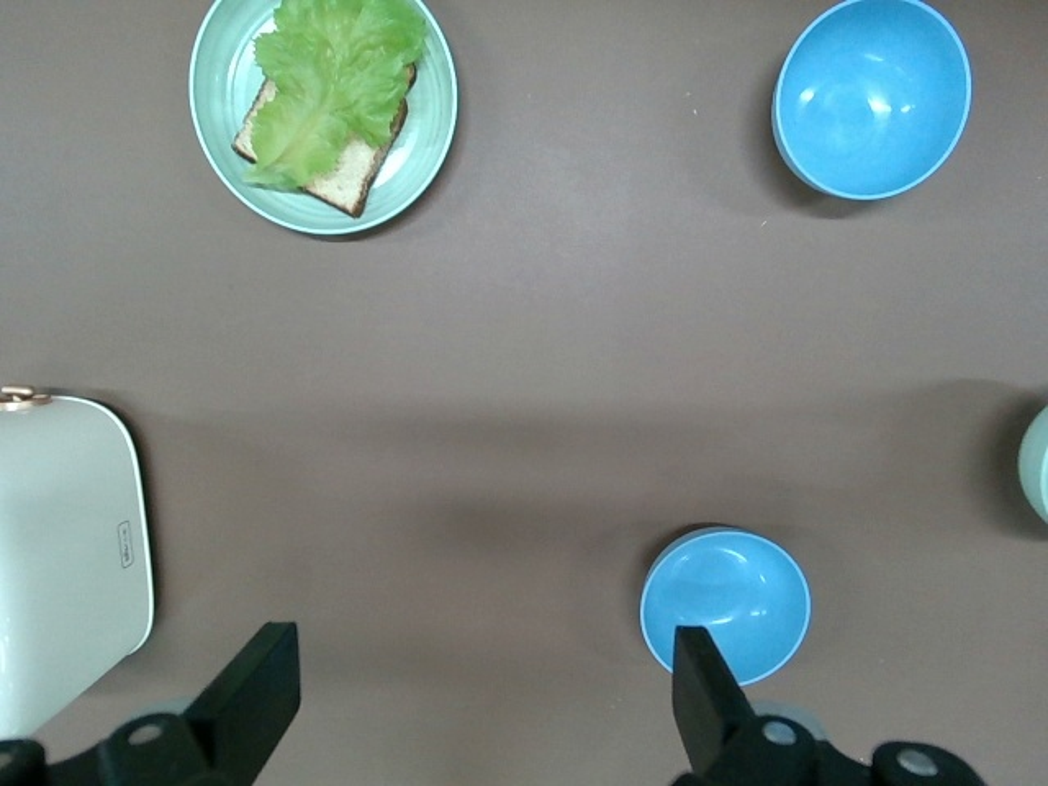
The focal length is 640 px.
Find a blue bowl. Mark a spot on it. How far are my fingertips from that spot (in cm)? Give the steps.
Where the fingertips would meet: pixel (489, 640), depth ≈ 16.4 cm
Blue bowl: pixel (726, 600), depth ≈ 54.6 cm
Forward = object depth - fingertip depth = 54.6 - 16.4 = 38.2 cm
Right of the fingertips ≈ 18.0 cm
Down from the fingertips ≈ 11.0 cm
Distance = √(forward² + right² + down²) = √(38.2² + 18.0² + 11.0²) = 43.6 cm
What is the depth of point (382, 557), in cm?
55.6
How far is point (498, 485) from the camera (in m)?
0.54
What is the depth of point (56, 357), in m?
0.53
